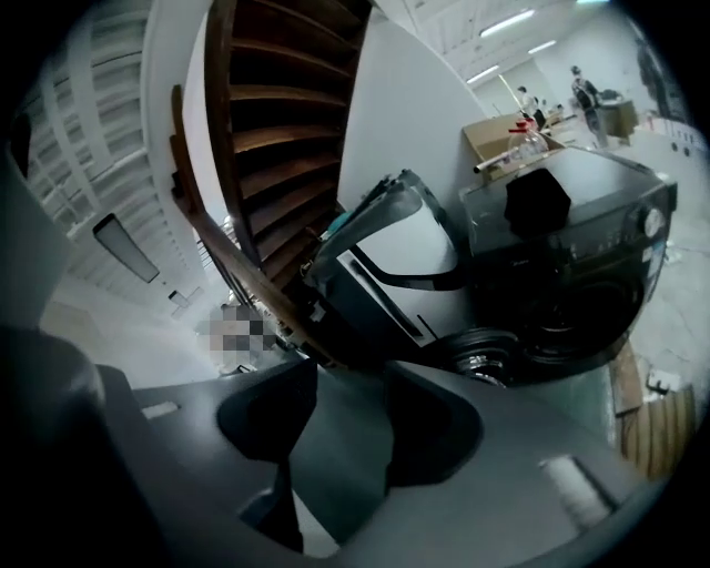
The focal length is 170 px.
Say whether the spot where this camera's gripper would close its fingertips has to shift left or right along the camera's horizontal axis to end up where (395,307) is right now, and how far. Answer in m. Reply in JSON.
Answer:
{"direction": "right", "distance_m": 0.194}

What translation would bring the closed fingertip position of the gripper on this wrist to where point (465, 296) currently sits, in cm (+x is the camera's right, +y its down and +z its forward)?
(49.8, 2.1, 55.0)

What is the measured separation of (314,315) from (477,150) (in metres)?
2.063

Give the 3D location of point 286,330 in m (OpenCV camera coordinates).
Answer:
(-0.699, 0.526, 1.654)

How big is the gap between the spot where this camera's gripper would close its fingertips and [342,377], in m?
1.777

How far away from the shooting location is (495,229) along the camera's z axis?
1.180 feet

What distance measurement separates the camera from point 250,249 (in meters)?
1.107

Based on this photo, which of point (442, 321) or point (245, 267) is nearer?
point (442, 321)

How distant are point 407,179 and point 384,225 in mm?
824

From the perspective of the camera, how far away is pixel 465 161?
44.27 inches

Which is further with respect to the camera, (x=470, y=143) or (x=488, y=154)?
(x=470, y=143)

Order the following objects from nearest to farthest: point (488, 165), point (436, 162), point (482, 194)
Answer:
point (482, 194) < point (488, 165) < point (436, 162)

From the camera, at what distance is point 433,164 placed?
1263mm

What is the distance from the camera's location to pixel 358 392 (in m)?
1.338

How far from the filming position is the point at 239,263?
1176 mm

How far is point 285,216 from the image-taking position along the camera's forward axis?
1318 mm

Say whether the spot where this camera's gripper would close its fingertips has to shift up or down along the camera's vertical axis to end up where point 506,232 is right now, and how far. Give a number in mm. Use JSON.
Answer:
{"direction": "up", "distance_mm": 170}

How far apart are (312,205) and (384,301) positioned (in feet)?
4.759

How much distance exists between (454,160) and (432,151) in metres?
0.211

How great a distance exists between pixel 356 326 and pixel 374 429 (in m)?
0.830

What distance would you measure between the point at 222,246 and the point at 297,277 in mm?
862

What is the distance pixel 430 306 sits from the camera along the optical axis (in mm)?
677

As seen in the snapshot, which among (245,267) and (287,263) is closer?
(245,267)

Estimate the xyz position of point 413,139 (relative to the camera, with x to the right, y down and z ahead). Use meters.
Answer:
(0.528, -1.246, 1.182)

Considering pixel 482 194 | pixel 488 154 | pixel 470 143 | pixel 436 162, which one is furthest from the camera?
pixel 436 162

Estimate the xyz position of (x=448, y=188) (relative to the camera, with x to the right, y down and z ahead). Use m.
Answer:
(0.893, -0.863, 1.337)

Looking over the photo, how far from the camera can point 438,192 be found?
1.404 m
